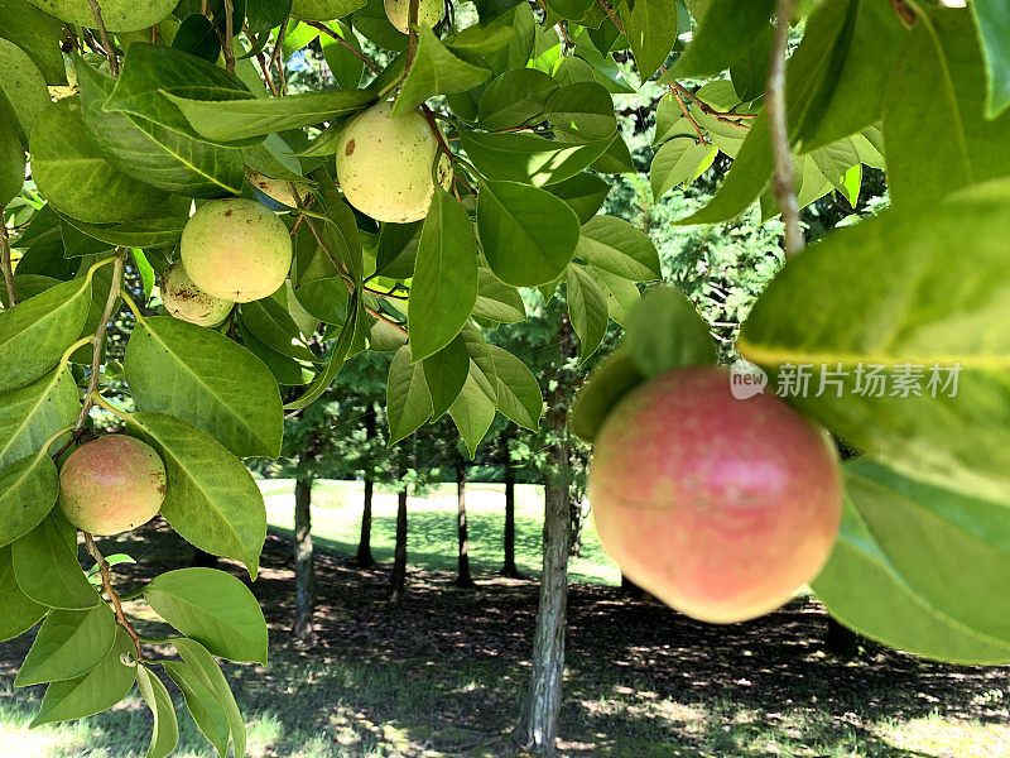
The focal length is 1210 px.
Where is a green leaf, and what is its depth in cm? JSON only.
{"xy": [269, 113], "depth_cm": 61.6}
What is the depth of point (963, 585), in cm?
45.4
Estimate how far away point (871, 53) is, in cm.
58.5
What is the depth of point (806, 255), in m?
0.43
